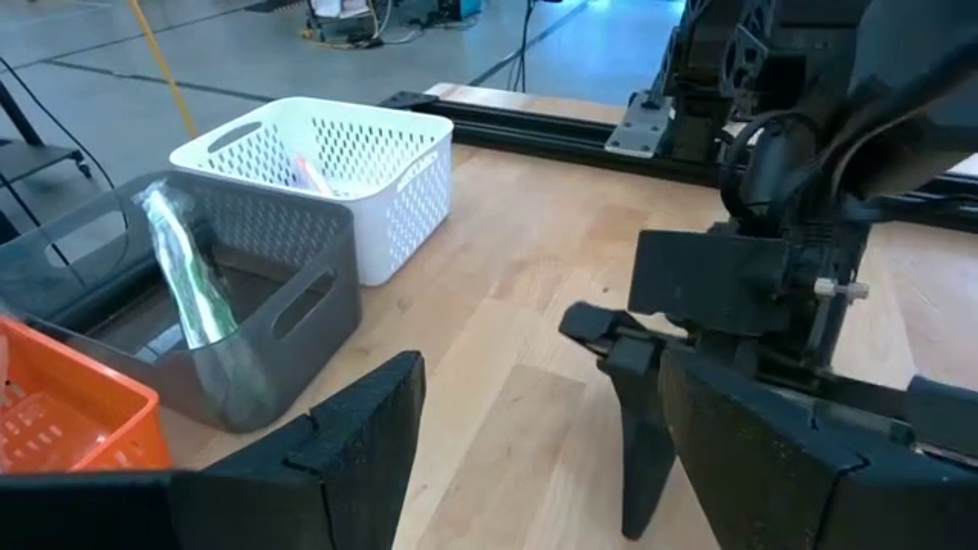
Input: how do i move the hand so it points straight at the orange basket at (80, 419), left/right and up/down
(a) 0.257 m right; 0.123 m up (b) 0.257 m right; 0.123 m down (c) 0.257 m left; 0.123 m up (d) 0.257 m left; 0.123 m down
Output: (d) 0.257 m left; 0.123 m down
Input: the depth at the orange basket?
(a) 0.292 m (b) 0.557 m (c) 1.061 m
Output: (a) 0.292 m
